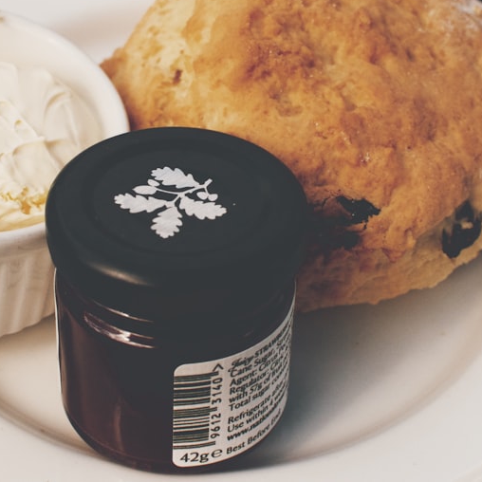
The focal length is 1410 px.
Which object, the black jar lid or the scone, has more distance to the camera?
Answer:
the scone
48 cm — is the barcode label at (230, 399) closer than that to the camera?
Answer:
yes
Am I right that the spot at (92, 263) is closer to the camera than the spot at (409, 384), or not?
Answer:
yes
Could you estimate how far the jam jar at (174, 295) is from the camera?
Answer:
22.4 cm
Any idea how far the scone at (342, 89) is from the black jar lid at (176, 222)?
Answer:
5.3 cm
How far away from the viewer does the spot at (470, 341) sit?
Answer:
27.9 cm
what depth is the spot at (475, 66) at
Answer:
28.5 cm
